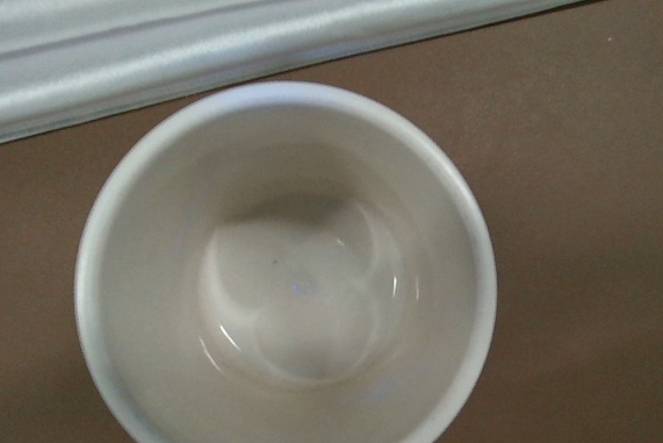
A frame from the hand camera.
**Question:** how wide the cup is?
A: 3 inches
B: 4 inches
**Answer:** B

**Question:** Say the depth of the cup.
A: 3 inches
B: 12 inches
C: 7 inches
D: 5 inches
**Answer:** C

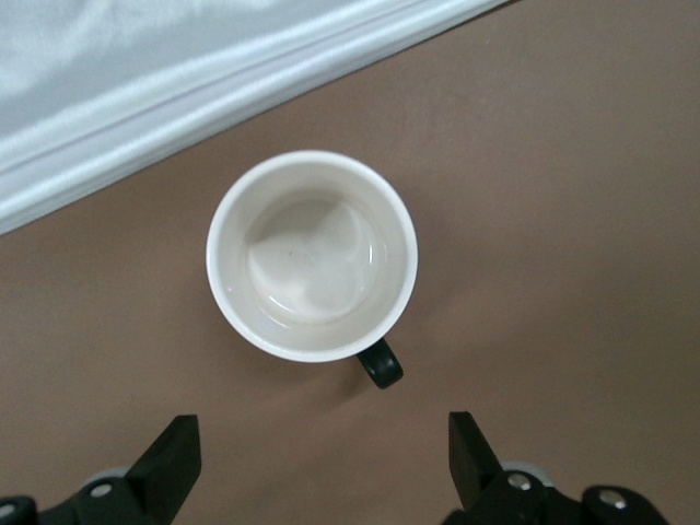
**Question:** Say the depth of the cup.
A: 10 inches
B: 3 inches
C: 5 inches
**Answer:** A

